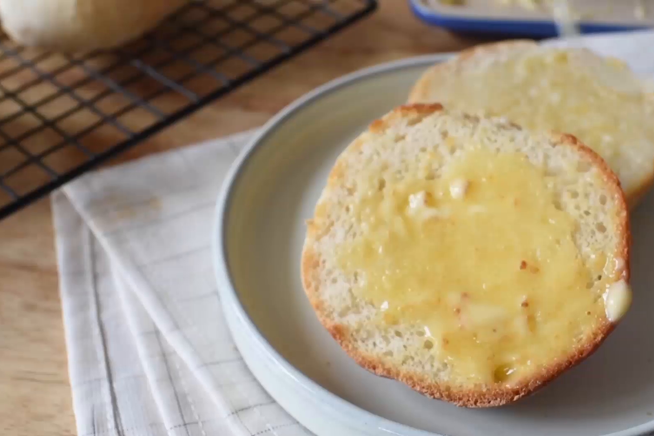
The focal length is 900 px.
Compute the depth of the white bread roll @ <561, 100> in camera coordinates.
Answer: Roughly 31.0 cm.
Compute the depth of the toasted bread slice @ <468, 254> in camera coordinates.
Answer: Roughly 25.8 cm.
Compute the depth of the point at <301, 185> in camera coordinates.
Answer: Roughly 33.0 cm.
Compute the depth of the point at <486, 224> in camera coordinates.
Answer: Roughly 26.2 cm.
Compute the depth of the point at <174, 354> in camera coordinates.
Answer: Roughly 28.2 cm.
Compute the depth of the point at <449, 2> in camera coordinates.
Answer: Roughly 41.5 cm.
